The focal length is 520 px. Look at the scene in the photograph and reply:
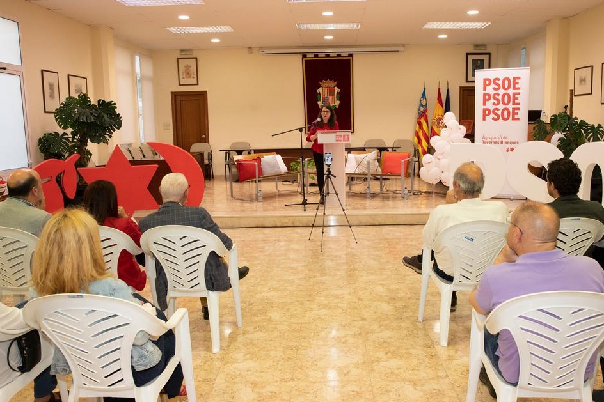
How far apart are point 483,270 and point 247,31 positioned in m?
8.31

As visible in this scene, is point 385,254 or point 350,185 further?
point 350,185

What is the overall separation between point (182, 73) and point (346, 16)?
5.32 metres

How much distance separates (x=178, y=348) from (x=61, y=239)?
71 centimetres

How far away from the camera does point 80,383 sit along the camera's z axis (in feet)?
6.79

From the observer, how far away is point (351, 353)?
126 inches

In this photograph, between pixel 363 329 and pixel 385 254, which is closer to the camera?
pixel 363 329

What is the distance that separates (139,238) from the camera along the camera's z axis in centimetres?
337

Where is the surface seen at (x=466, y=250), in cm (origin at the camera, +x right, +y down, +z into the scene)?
(99, 30, 308)

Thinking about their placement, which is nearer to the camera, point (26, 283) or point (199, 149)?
point (26, 283)

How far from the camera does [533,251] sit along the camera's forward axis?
1930 mm

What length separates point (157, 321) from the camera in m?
1.99

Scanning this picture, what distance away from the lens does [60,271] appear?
6.54ft

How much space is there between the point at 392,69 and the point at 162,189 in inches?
398

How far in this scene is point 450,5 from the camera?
26.4 ft

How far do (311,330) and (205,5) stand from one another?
596 cm

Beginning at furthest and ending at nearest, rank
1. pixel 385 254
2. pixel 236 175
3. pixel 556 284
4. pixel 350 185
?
pixel 236 175 > pixel 350 185 > pixel 385 254 > pixel 556 284

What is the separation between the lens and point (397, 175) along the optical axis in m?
8.84

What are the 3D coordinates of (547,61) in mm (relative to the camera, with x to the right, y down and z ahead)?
(4480, -2547, 9353)

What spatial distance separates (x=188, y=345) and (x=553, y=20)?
9207 millimetres

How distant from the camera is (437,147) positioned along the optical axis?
8.19m

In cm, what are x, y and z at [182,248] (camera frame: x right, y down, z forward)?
(-71, 28, 317)

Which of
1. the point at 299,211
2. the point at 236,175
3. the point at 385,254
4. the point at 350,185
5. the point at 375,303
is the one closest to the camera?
the point at 375,303
